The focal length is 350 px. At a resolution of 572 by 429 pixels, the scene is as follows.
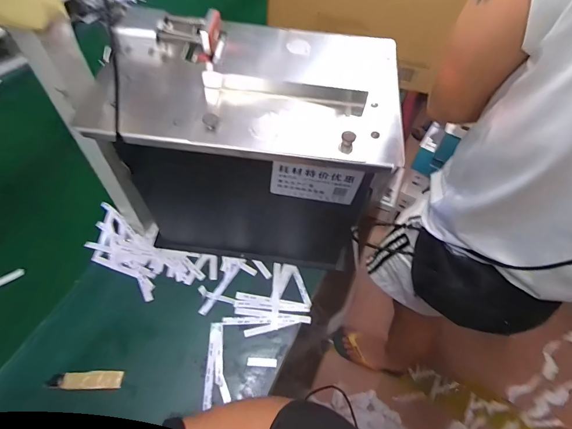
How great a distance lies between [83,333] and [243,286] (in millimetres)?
246

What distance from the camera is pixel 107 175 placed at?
49.6 cm

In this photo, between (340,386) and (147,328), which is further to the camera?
(340,386)

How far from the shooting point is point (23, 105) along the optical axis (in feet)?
2.918

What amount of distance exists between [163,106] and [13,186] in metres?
0.441

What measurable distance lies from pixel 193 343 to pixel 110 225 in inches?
10.52

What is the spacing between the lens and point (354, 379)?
3.983 feet

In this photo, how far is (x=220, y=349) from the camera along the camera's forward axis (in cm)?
51.8

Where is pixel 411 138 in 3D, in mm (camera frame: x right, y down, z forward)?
(699, -425, 1942)

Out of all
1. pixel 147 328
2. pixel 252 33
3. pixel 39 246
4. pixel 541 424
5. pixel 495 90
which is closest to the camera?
pixel 495 90

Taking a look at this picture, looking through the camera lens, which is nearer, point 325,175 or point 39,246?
point 325,175

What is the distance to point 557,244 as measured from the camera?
39.9 centimetres

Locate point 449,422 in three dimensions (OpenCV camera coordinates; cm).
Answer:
(53.6, 68.1, 114.7)

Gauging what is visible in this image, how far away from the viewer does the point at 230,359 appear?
0.511 meters

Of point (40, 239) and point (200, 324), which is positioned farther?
point (40, 239)

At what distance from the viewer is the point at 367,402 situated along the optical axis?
1.134 metres

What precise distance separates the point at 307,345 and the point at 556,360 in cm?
97.9

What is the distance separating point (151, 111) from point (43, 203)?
15.91 inches

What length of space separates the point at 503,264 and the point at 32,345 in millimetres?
667

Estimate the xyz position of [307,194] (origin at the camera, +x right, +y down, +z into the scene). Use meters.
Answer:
(0.027, -0.025, 0.428)

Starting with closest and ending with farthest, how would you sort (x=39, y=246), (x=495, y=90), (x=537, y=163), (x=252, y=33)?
(x=537, y=163) < (x=495, y=90) < (x=252, y=33) < (x=39, y=246)

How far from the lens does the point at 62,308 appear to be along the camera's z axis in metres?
0.543

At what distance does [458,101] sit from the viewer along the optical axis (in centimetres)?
42.8
